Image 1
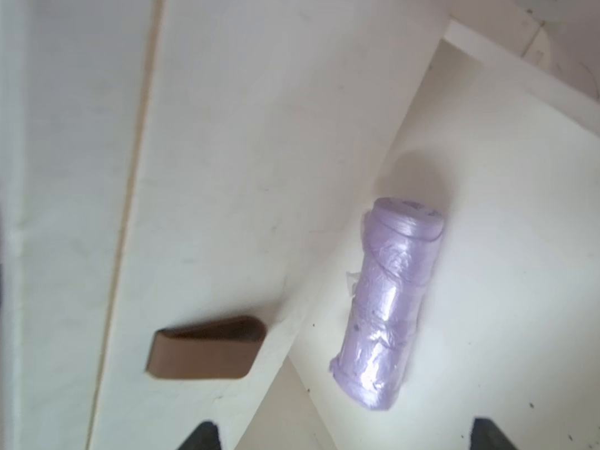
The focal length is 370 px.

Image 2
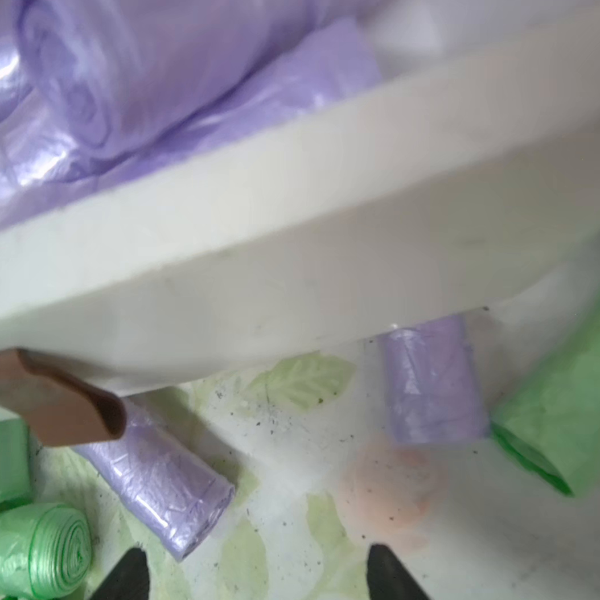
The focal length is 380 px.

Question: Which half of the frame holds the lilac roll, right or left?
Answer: Left.

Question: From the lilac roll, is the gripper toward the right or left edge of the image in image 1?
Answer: Left.

